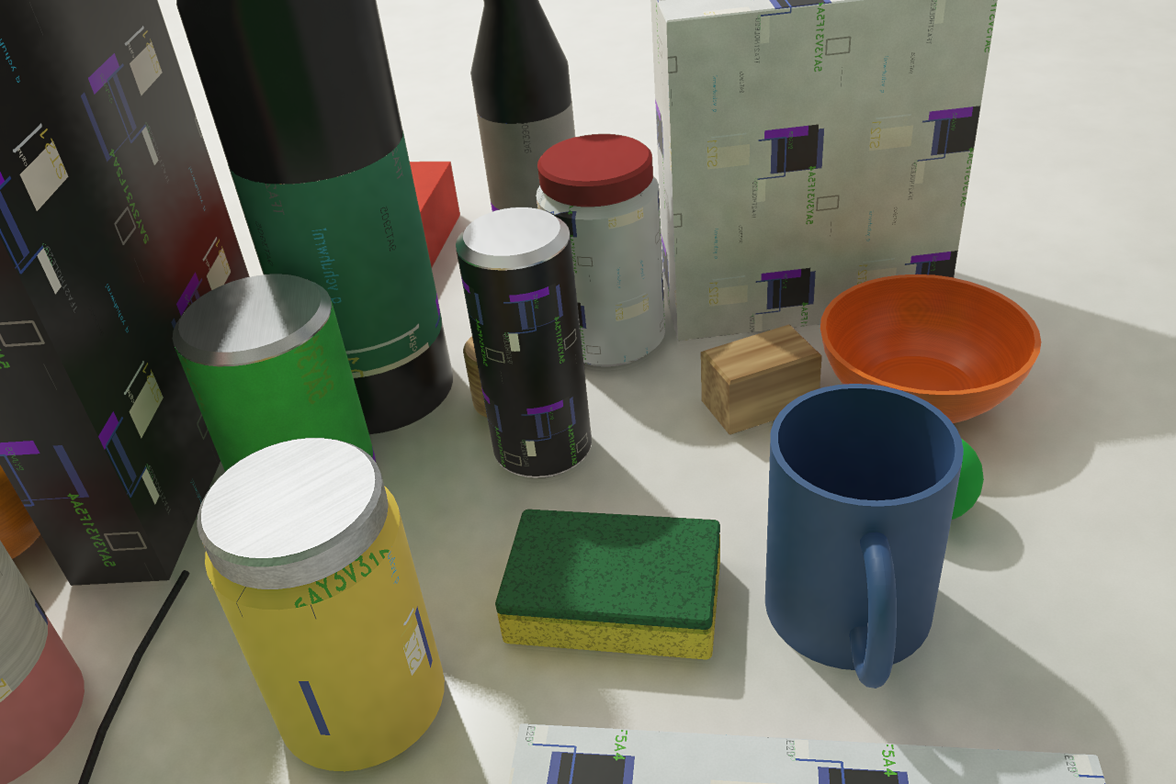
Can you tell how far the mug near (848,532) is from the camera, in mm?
380 mm.
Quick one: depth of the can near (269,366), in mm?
460 mm.
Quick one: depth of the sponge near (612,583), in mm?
441 mm.
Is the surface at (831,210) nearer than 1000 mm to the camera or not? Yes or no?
Yes.
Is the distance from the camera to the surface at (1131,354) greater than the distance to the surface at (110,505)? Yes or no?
Yes.
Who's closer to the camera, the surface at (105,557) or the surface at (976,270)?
The surface at (105,557).
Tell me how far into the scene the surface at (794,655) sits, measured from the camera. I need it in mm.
436 mm.
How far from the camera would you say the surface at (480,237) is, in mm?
470 mm.
